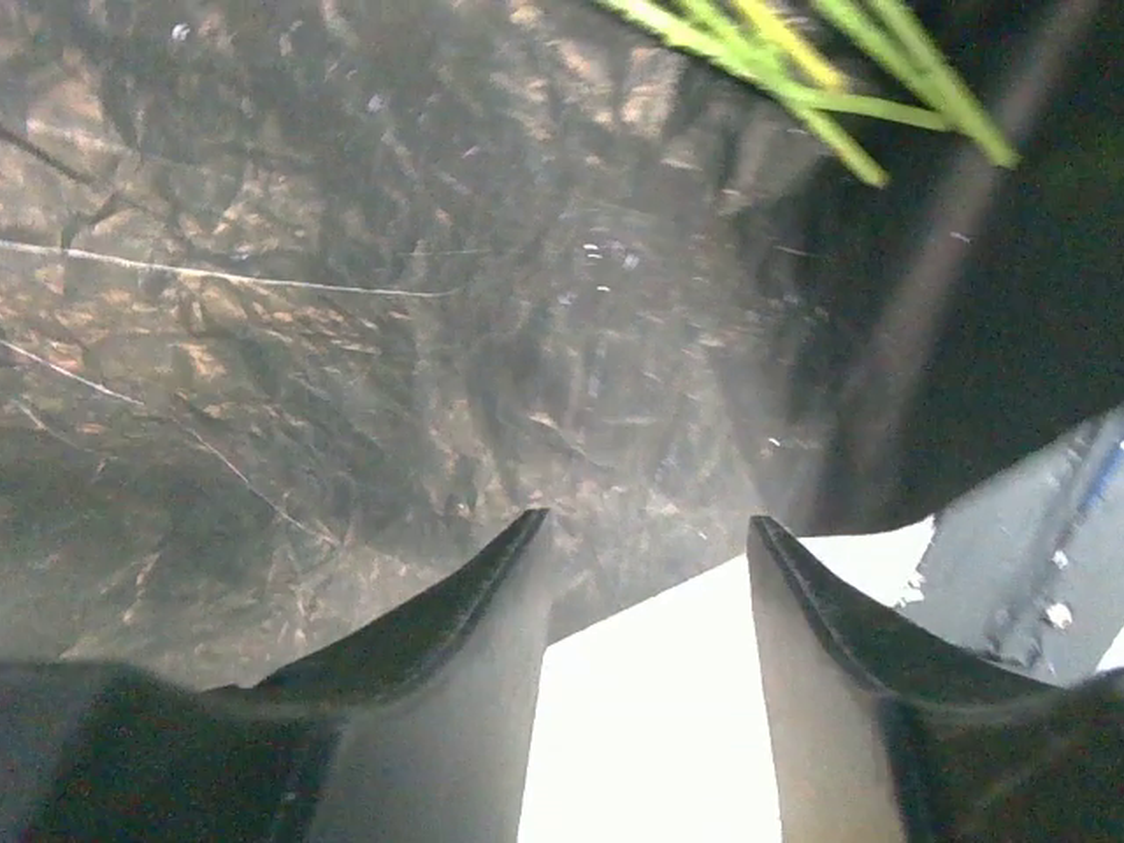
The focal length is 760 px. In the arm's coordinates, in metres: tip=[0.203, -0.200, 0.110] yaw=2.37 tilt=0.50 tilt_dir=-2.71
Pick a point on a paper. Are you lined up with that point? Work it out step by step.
Paper: pixel (662, 738)
Going straight down, the gripper lands at: (594, 359)
Offset right in the image ≈ 0.024 m
Offset up in the image ≈ -0.176 m
Image right, in the arm's axes = (cos(yaw), sin(yaw)) = (cos(2.37), sin(2.37)) = (-0.717, 0.697)
Image up, in the arm's axes = (-sin(yaw), cos(yaw)) = (-0.697, -0.717)
Move = offset right * image right + offset up * image up = 0.024 * (-0.717, 0.697) + (-0.176) * (-0.697, -0.717) = (0.105, 0.143) m
Goal = tip + move = (0.203, -0.200) + (0.105, 0.143) = (0.308, -0.057) m
Distance to move = sqrt(0.105^2 + 0.143^2) = 0.177 m
Lined up (within 0.02 m)? 0.177 >= 0.02, so no
